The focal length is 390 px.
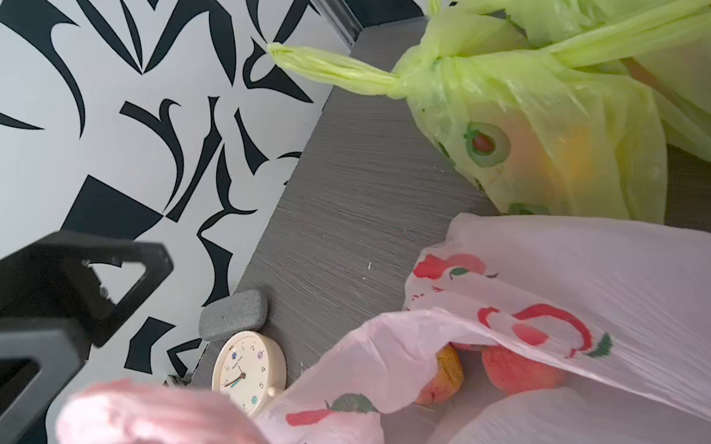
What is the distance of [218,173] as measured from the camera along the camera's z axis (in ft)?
2.20

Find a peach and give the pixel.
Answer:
(521, 372)

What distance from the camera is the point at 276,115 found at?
0.74 metres

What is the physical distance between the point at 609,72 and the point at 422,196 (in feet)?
0.79

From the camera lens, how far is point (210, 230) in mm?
679

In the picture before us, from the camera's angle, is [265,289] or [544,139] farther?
[265,289]

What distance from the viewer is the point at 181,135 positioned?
60.8cm

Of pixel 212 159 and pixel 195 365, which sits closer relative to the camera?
pixel 212 159

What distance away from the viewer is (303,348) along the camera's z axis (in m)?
0.54

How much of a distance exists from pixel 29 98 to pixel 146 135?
6.25 inches

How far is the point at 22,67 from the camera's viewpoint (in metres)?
0.43

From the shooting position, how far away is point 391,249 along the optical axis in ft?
1.72

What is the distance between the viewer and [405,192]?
551 millimetres

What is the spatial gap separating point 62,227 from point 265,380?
36.4 cm

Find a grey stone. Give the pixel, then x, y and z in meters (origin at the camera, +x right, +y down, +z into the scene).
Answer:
(233,311), at (-0.201, 0.137, 0.600)

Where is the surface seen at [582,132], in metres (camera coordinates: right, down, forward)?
(0.155, -0.057, 0.319)

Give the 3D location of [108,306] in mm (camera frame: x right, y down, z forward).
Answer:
(-123, 39, 170)

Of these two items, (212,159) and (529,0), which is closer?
(529,0)

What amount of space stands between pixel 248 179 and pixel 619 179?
554 millimetres
